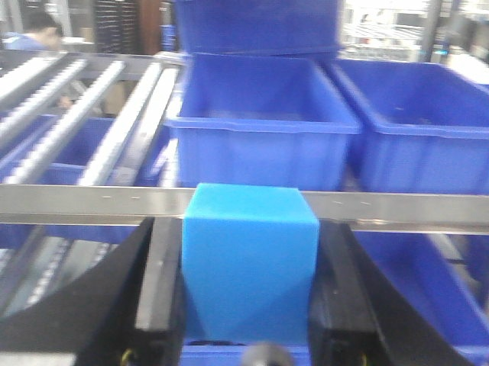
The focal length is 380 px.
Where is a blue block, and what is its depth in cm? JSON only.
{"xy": [251, 260], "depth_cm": 10.1}
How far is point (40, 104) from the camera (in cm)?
99.3
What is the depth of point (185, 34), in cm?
116.2
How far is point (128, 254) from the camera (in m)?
0.094
